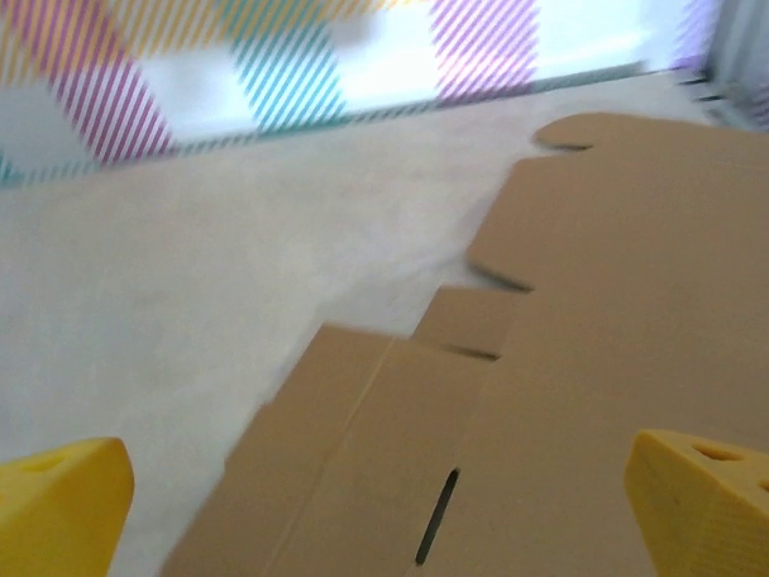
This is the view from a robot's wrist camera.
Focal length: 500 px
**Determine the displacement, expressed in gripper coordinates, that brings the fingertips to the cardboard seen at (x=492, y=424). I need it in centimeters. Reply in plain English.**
Go 5.2 cm to the right, 8.3 cm down and 9.9 cm forward.

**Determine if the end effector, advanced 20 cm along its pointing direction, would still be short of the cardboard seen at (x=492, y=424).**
no

